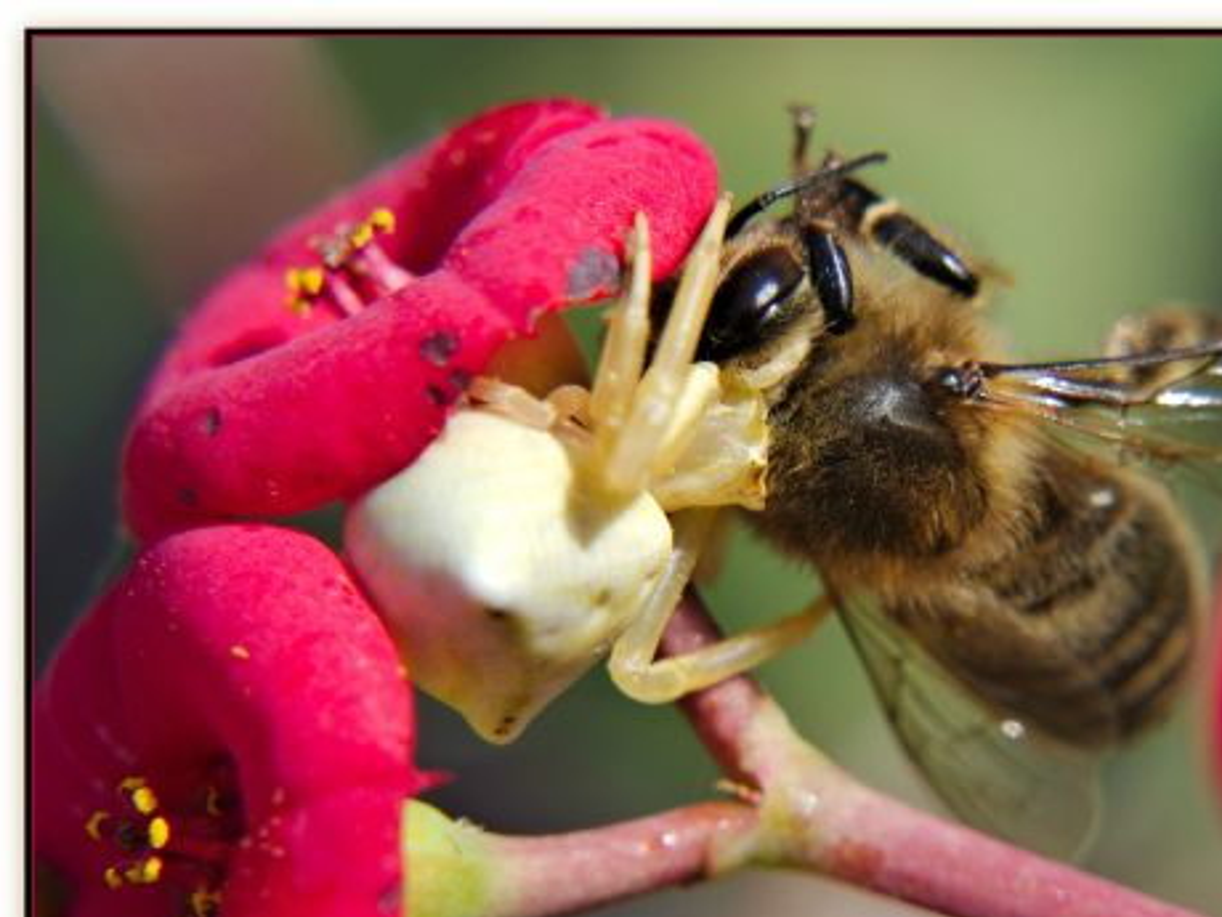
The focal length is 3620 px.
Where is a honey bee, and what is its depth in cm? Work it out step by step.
Location: (992, 487)
Edges: (795, 110), (1146, 726)
Apparent size = √((1146 − 795)² + (726 − 110)²) = 709 px
Real size ≈ 1.3 cm
Depth = focal length × real size / apparent size = 3620 × 1.3 / 709 = 6.6 cm
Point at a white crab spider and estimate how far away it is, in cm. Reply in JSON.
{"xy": [575, 519], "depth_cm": 6.1}
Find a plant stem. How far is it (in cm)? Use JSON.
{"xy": [984, 867], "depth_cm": 6.5}
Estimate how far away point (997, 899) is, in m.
0.07
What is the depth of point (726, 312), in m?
0.06
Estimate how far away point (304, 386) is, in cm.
6.0
